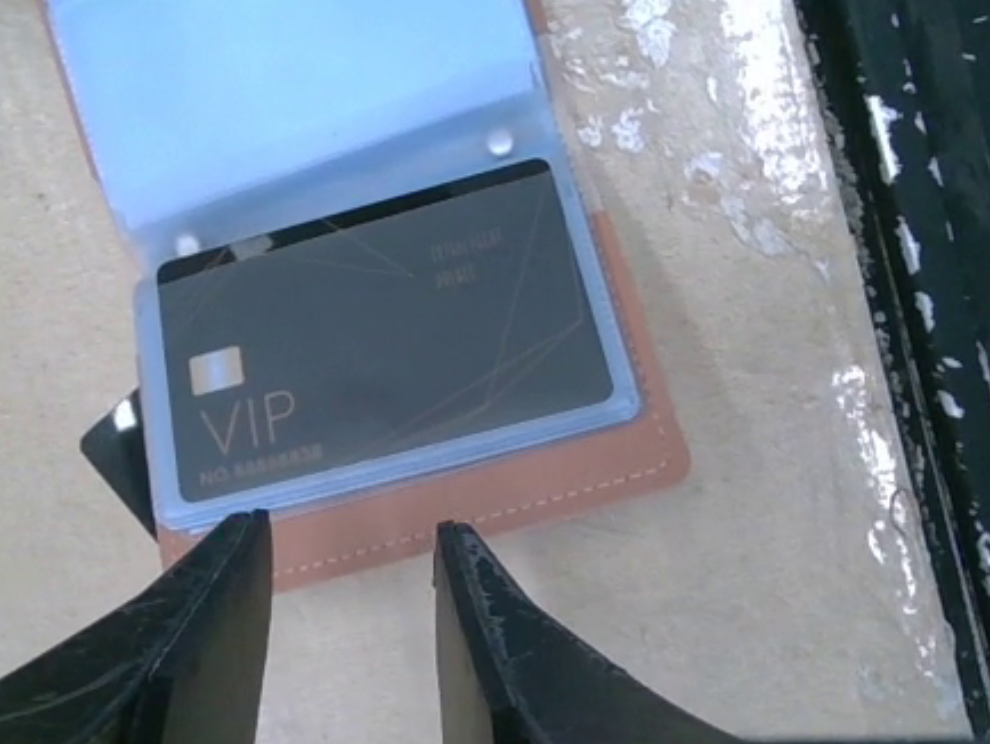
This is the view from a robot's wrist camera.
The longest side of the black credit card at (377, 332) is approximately 0.09 meters.
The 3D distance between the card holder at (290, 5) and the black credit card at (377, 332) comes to 0.07 meters.
